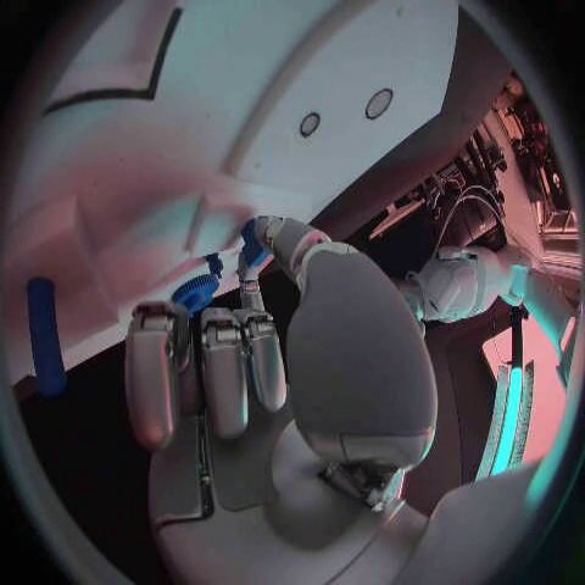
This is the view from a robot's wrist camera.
Q: farther from camera: pixel (219, 182) than pixel (179, 269)? (yes/no)
A: No
Q: the depth at pixel (317, 127)?
A: 7.3 cm
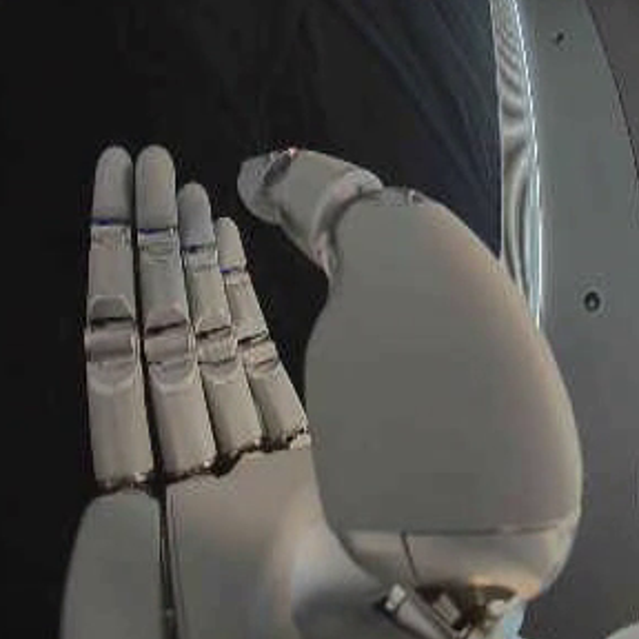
Q: the depth at pixel (551, 25)?
A: 121.5 cm
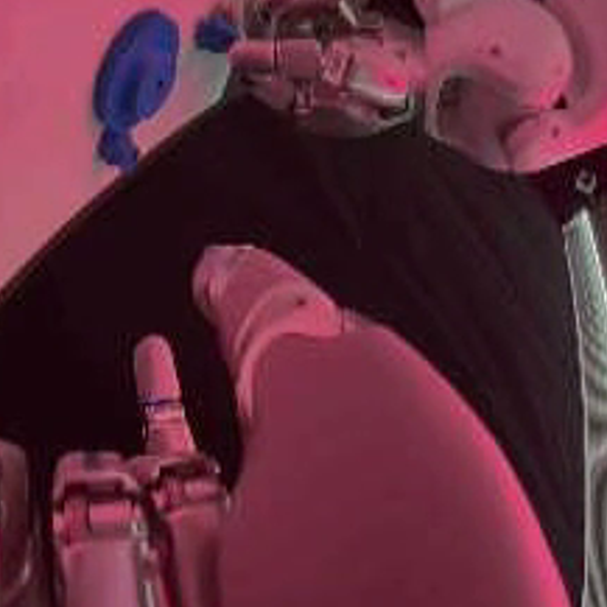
Q: the depth at pixel (516, 342)?
A: 131.3 cm
